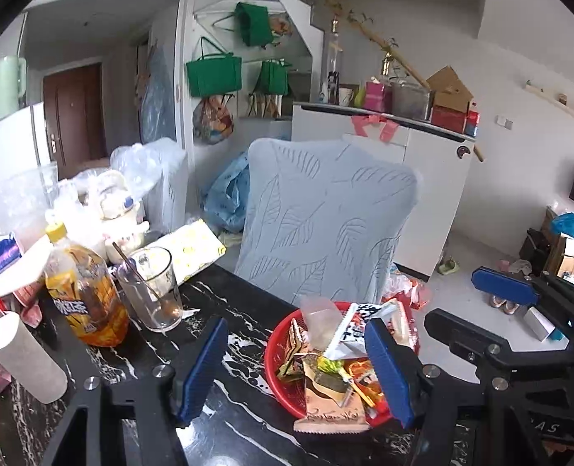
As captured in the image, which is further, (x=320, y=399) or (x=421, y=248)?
(x=421, y=248)

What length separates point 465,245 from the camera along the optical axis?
6.709 feet

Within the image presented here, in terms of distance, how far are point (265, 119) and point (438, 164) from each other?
1.550 meters

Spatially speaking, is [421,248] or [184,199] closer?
[184,199]

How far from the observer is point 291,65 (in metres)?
2.188

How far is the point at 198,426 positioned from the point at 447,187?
5.070ft

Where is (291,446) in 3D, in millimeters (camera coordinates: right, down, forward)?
(3, 233, 207)

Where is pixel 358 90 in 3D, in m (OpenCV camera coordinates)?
(0.443, -0.910, 1.390)

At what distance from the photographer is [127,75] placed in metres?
2.141

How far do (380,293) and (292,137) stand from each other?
4.548 ft

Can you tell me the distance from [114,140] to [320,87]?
2.804 metres

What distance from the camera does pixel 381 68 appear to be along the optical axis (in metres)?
1.465

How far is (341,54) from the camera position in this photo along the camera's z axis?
163.3cm

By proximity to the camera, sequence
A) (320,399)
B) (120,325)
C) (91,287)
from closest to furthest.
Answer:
(320,399), (91,287), (120,325)

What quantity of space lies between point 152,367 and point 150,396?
297 mm

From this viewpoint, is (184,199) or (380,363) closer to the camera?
(380,363)

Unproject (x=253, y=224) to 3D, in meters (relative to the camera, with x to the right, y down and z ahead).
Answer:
(-0.092, -0.023, 0.691)

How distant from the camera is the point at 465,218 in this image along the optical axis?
2.143 meters

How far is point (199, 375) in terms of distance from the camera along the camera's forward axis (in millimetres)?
76

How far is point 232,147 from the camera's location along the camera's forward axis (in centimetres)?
210.4

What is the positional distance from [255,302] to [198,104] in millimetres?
1880

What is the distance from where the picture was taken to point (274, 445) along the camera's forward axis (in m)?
0.208

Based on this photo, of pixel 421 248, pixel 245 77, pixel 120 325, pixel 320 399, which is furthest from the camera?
pixel 245 77
